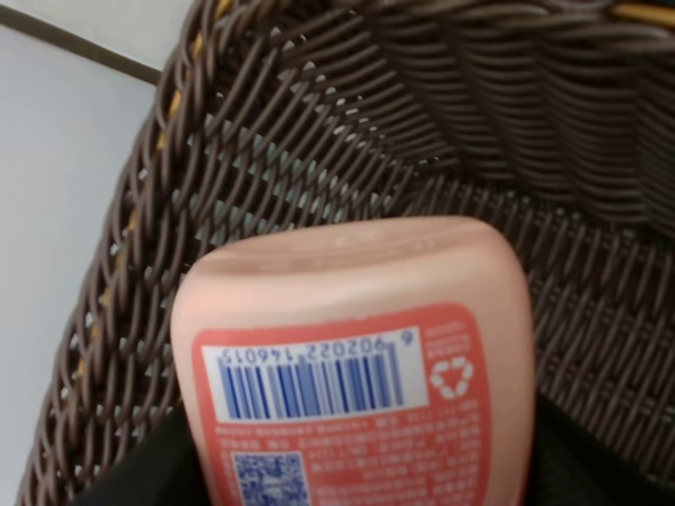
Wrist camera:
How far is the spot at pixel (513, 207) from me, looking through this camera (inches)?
8.7

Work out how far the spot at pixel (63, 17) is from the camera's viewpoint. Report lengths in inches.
7.7

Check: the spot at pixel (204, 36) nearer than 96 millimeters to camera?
no

